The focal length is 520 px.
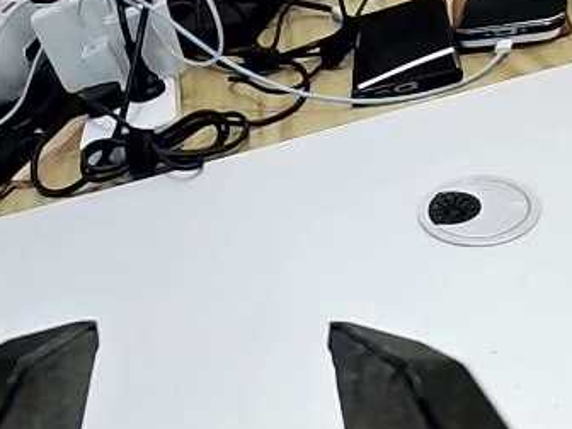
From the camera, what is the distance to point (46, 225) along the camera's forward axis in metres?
0.394

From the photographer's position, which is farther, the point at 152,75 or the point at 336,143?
the point at 152,75

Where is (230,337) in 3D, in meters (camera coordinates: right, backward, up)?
(-0.029, -0.264, -0.064)

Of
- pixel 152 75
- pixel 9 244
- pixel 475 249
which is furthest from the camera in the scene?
pixel 152 75

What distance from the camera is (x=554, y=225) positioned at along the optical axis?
283 millimetres

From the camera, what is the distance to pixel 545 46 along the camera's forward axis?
44.3 cm

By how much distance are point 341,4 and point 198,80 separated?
177mm

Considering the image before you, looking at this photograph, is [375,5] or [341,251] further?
[375,5]

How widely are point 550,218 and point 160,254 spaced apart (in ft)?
0.719

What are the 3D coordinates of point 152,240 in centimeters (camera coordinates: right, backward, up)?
(-9.1, -34.7, -1.7)

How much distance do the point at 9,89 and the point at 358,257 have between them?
0.434 m

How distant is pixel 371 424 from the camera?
0.267 feet

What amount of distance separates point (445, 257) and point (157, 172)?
238 millimetres

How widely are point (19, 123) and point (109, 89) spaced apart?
12.4cm

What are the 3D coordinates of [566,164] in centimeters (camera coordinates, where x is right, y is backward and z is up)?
(15.1, -31.8, 2.4)

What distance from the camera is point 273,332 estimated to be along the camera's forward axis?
26.2cm

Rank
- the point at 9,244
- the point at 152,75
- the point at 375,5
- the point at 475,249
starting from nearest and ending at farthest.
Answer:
the point at 475,249
the point at 9,244
the point at 152,75
the point at 375,5

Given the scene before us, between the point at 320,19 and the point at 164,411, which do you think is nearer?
the point at 164,411

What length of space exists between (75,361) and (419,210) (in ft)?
0.842

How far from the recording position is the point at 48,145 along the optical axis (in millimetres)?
518

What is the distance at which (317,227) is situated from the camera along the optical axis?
32.1cm

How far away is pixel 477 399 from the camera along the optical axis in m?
0.067

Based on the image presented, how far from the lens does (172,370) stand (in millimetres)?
254
